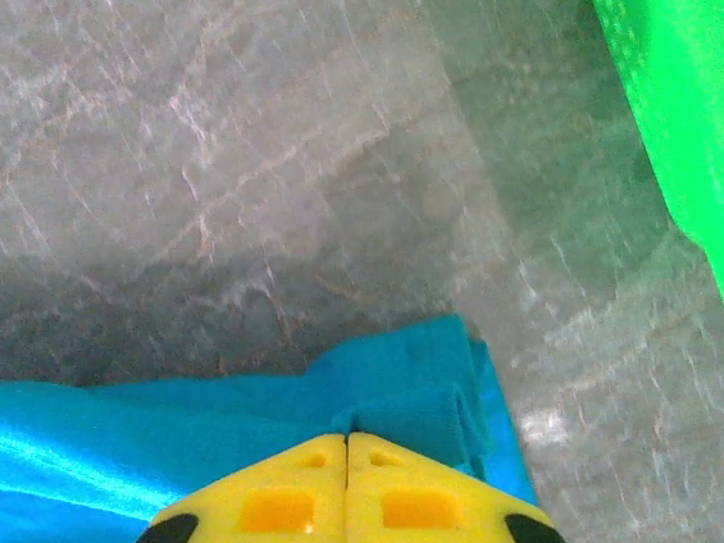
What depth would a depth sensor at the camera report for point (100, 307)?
20 cm.
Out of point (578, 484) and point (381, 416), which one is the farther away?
Point (578, 484).
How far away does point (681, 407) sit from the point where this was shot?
20 cm.
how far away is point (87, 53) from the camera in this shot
18 cm.
